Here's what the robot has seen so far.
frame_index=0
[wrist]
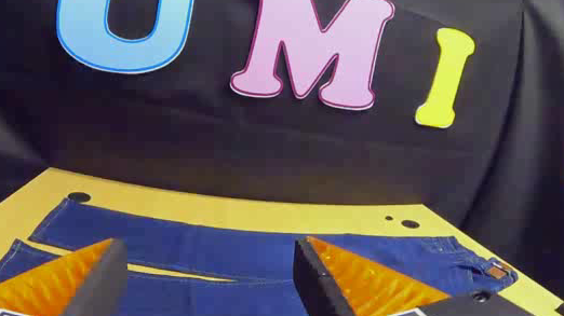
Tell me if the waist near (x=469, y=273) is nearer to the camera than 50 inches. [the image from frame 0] yes
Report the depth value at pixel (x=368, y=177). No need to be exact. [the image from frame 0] about 36 inches
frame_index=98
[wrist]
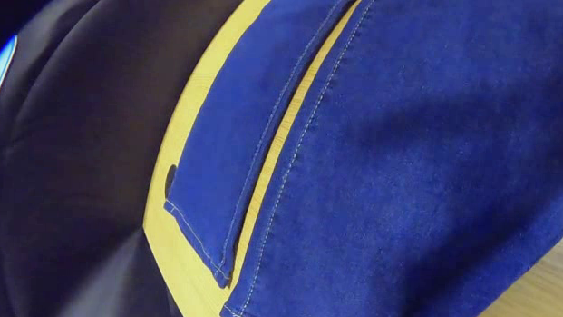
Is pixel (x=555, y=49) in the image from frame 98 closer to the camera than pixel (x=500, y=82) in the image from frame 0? yes
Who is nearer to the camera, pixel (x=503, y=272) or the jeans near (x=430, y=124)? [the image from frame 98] pixel (x=503, y=272)
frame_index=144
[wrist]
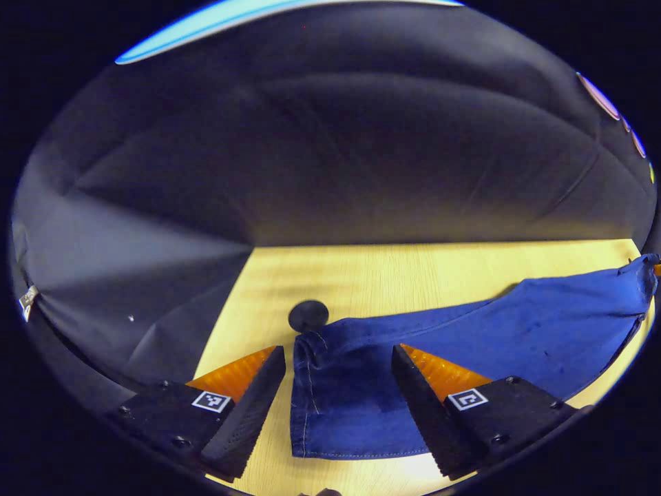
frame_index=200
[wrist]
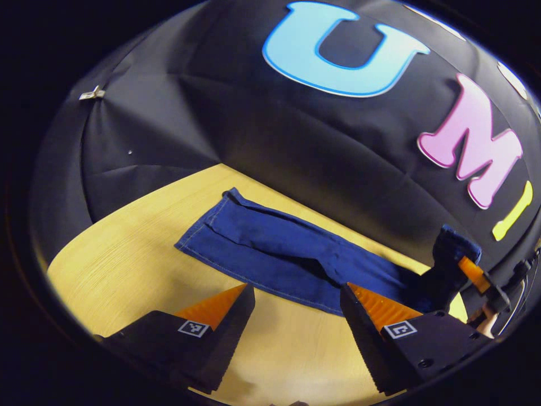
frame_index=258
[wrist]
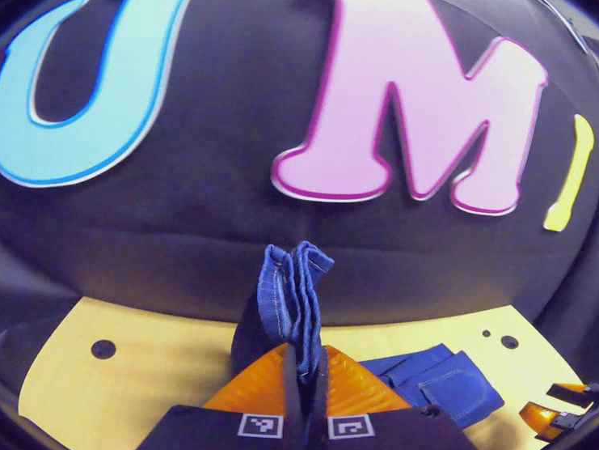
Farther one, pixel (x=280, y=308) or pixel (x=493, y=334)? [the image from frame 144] pixel (x=280, y=308)
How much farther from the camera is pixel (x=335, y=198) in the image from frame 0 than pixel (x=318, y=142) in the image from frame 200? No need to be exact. 22 inches
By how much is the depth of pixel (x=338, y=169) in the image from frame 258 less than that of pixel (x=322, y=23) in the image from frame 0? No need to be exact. 18 inches
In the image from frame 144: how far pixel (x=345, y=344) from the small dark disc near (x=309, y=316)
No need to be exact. about 3 inches
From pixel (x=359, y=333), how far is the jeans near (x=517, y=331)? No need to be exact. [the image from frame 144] about 8 inches
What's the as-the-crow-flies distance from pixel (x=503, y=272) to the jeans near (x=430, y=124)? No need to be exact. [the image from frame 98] about 3 inches
